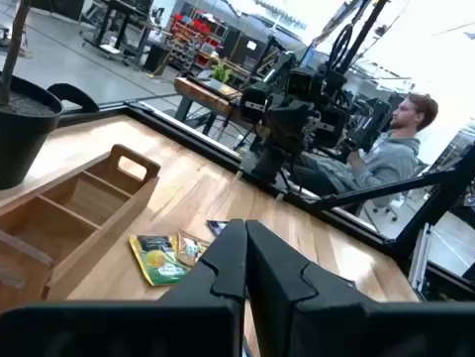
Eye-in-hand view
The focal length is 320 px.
### If the hand keeps moving straight where it points, how far until the fingertips are level with the yellow-green sachet @ <156, 259>?
Approx. 0.191 m.

### Which direction, left or right, aligns the end effector with the yellow-green sachet @ <156, 259>?
Left.

### In the picture from the camera on the wrist, what's the up/down difference between the yellow-green sachet @ <156, 259> and the gripper's direction line?
Down: 0.135 m.

